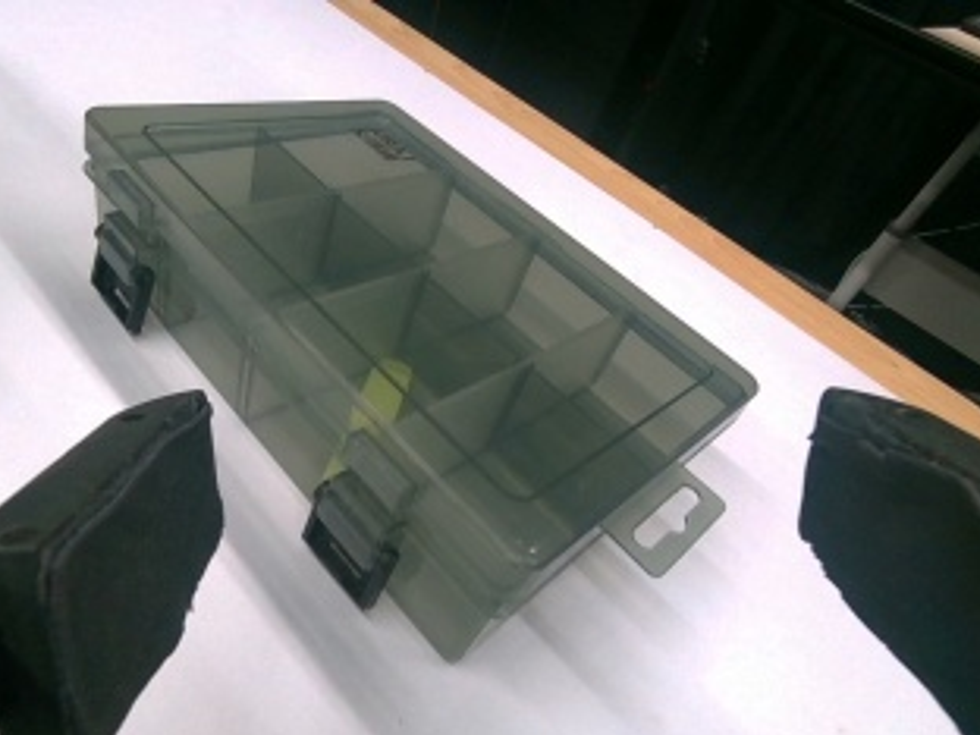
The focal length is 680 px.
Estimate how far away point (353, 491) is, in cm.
16.3
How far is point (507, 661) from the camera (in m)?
0.180
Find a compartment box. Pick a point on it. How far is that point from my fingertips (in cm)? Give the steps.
Where the fingertips would meet: pixel (504, 429), depth ≈ 11.2 cm
Compartment box: pixel (482, 400), depth ≈ 19.5 cm
Forward = object depth − fingertip depth = 19.5 − 11.2 = 8.3 cm
Right of the fingertips ≈ 0.0 cm
Down from the fingertips ≈ -0.2 cm
Total distance = √(forward² + right² + down²) = √(8.3² + 0.0² + (-0.2)²) = 8.3 cm
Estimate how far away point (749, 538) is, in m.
0.240
